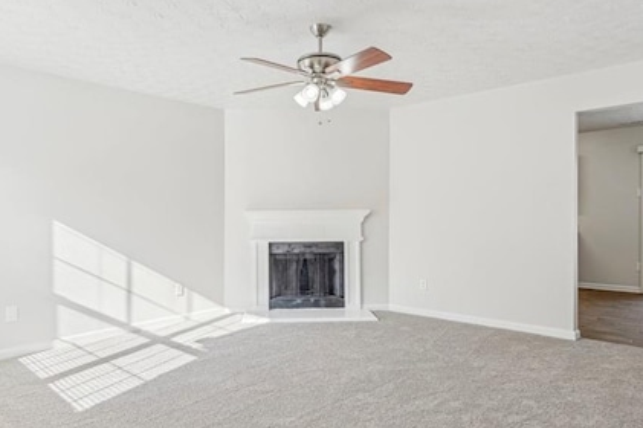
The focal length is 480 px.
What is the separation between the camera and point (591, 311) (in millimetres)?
5934

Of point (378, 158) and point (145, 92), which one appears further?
point (378, 158)

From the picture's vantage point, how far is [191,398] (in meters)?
3.00

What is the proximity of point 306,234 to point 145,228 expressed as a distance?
5.91 ft

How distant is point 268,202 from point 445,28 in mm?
2973

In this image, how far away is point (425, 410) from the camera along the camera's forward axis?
9.34 feet

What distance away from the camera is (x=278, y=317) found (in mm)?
5306

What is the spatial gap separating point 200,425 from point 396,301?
351cm

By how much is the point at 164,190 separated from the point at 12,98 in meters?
1.60

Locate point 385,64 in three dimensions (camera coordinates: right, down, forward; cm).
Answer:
(53, -125, 406)

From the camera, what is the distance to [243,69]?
13.5ft

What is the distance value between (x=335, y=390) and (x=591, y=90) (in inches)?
137

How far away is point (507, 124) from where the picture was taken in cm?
494

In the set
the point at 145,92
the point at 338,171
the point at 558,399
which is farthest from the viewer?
the point at 338,171

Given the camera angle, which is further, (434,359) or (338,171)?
(338,171)

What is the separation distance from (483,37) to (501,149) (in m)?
1.74

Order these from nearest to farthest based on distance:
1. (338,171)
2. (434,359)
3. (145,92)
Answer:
1. (434,359)
2. (145,92)
3. (338,171)

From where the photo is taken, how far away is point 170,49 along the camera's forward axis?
358 centimetres

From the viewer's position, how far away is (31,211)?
3.98 metres

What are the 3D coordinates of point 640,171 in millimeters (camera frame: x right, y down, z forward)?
(4700, -616, 7270)

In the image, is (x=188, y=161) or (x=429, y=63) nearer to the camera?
(x=429, y=63)

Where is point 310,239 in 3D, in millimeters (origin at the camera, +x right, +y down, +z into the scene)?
(-133, 298, 5608)

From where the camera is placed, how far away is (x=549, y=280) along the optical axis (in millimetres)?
4666
